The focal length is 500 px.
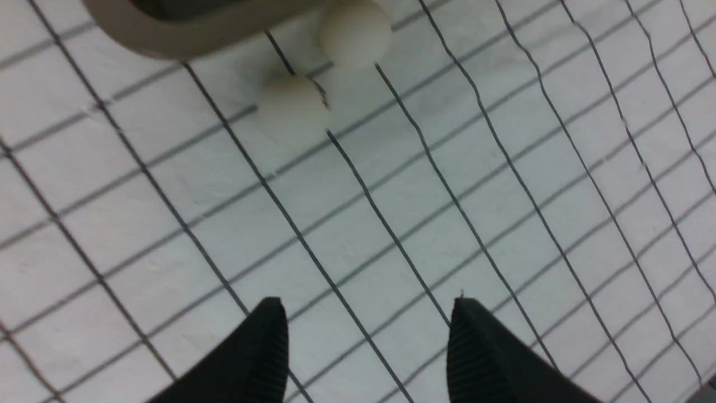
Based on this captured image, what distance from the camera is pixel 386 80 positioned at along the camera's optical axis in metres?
0.308

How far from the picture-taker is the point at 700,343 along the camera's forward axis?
0.391 meters

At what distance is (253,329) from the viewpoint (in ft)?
0.324

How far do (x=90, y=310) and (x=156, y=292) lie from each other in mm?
31

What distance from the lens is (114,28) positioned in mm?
182

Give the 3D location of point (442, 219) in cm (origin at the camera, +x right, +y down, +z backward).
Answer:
(5.2, 0.7, -31.9)

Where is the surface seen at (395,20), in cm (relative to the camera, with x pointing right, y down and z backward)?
(2.2, -11.5, -31.1)

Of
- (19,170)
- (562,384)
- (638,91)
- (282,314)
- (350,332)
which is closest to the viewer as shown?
(562,384)

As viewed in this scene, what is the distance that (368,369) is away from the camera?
0.989ft

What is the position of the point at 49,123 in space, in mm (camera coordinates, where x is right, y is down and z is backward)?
(-152, -42, -249)

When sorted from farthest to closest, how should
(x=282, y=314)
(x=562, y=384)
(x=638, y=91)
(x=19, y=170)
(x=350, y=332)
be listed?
(x=638, y=91)
(x=350, y=332)
(x=19, y=170)
(x=282, y=314)
(x=562, y=384)

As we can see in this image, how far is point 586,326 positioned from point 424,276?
0.431 feet

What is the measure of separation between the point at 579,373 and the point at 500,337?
30.4 centimetres

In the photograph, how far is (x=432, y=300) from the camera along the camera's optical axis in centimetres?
31.7

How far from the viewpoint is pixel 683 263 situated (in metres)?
0.385

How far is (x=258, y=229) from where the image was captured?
0.279m

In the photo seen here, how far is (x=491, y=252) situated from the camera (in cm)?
33.1

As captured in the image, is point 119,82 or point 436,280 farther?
point 436,280

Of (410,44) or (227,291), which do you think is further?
(410,44)

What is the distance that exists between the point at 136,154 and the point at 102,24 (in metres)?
0.092

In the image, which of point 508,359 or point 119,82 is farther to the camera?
point 119,82

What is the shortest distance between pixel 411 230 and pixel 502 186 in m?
0.072

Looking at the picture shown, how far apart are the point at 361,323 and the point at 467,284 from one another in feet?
0.249
